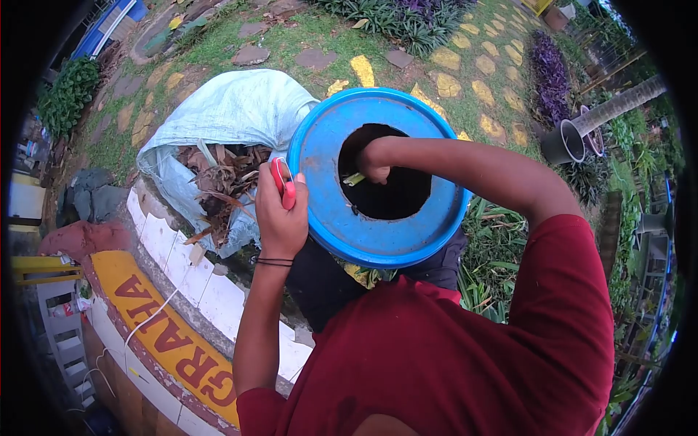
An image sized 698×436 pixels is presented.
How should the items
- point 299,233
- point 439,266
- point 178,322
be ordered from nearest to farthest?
point 299,233 → point 439,266 → point 178,322

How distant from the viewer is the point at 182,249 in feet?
2.967

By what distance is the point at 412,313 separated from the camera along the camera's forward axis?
32.3 cm

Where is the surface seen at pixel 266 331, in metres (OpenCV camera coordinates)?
(-0.132, 0.166, 0.299)

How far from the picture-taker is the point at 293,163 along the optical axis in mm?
312

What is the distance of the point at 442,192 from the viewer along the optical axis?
35.6cm

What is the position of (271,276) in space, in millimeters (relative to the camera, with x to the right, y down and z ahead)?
(-114, 73, 293)

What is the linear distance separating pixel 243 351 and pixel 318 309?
0.858ft

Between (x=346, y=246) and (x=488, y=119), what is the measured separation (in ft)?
5.141

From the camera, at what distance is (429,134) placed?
367 mm

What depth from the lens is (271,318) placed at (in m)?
0.305

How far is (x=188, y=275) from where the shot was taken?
89.8cm

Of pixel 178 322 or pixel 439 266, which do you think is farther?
pixel 178 322

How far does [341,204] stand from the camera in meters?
0.327

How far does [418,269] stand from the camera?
581mm

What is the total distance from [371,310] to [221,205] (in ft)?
1.567

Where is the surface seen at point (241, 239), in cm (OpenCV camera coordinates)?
(-31.1, 4.4, 57.0)

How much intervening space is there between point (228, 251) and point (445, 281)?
0.623m

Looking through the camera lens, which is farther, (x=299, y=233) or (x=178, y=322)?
(x=178, y=322)

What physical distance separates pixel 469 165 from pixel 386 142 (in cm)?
13.3

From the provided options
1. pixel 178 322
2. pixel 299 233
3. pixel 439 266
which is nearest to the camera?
pixel 299 233

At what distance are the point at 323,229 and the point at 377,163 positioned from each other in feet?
0.433
